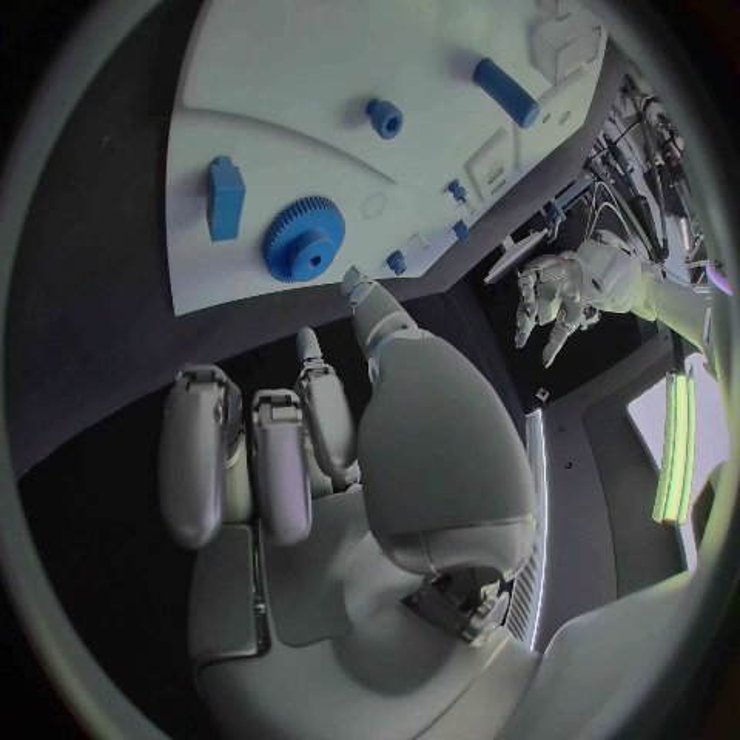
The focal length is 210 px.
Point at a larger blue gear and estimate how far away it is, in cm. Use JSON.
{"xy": [301, 242], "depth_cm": 11.6}
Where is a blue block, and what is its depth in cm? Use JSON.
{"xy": [227, 191], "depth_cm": 5.6}
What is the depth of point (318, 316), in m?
0.300
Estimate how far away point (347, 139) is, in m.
0.076
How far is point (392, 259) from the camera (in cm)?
24.5
